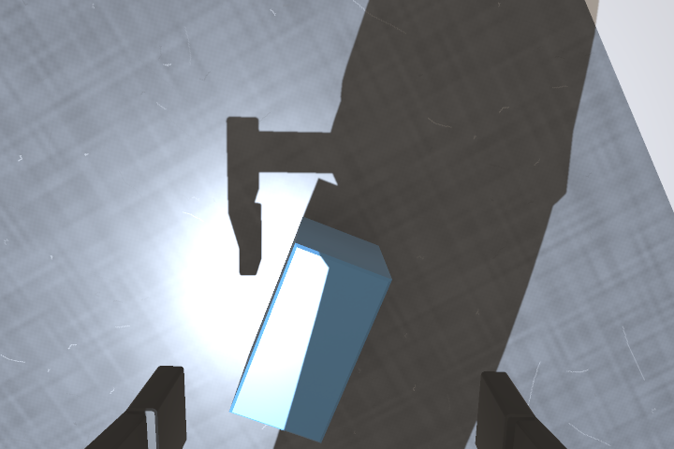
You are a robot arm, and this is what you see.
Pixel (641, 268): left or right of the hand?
right

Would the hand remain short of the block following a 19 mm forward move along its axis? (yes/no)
yes

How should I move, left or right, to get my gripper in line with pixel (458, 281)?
right

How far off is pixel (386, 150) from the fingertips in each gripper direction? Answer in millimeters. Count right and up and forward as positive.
23, 73, 88

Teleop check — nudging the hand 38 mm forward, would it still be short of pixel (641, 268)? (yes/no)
yes

